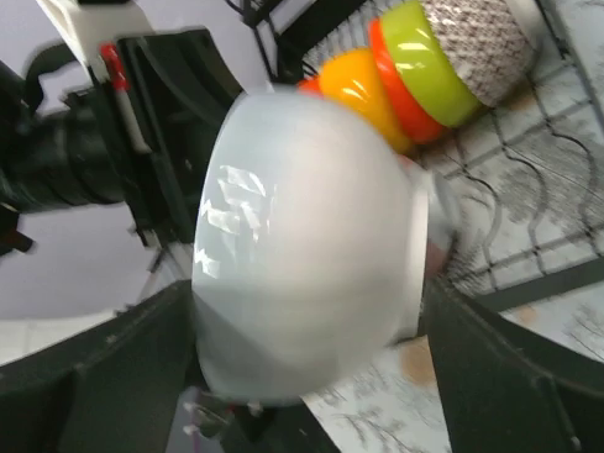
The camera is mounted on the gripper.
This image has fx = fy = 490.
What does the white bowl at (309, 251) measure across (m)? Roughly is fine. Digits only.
0.07
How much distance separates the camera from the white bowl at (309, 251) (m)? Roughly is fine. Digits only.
0.13
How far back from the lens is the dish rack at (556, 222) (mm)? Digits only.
353
